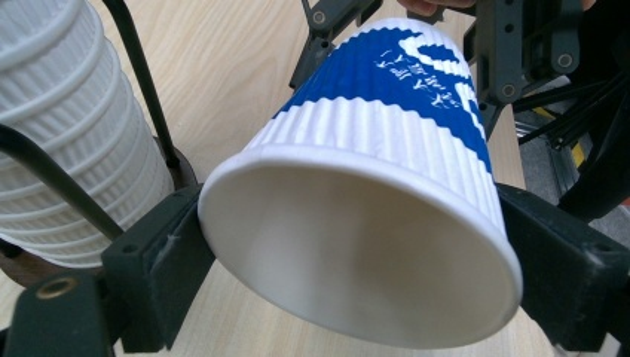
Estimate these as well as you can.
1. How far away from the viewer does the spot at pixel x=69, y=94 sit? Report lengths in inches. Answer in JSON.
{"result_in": 4}
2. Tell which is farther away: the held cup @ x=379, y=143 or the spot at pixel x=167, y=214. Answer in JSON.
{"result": "spot at pixel x=167, y=214"}
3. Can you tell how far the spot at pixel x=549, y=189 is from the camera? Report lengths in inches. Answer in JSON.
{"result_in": 44}
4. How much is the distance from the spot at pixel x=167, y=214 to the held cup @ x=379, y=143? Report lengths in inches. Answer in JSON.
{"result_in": 2}
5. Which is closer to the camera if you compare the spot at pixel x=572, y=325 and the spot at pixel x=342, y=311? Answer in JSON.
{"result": "spot at pixel x=572, y=325"}
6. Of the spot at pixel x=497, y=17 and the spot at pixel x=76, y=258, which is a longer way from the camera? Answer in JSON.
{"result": "spot at pixel x=76, y=258"}
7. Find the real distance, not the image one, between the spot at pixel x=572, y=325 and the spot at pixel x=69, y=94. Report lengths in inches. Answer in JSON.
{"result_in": 6}
